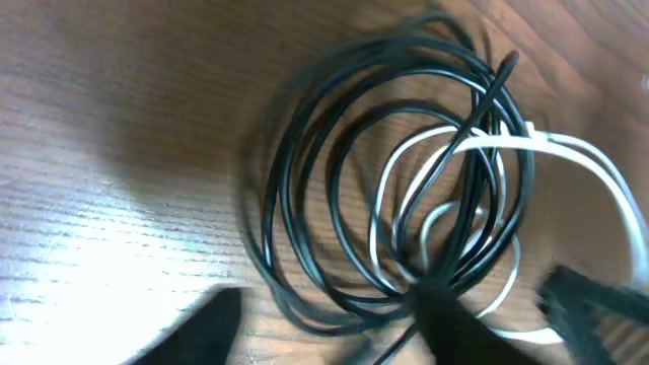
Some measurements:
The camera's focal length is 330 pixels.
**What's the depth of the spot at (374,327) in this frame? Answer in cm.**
19.2

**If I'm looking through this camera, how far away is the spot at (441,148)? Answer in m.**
0.186

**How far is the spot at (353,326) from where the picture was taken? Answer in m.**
0.185

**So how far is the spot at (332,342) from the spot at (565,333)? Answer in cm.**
11.0

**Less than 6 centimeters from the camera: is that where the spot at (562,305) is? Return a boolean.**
False

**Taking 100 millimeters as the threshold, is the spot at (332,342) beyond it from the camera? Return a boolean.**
True

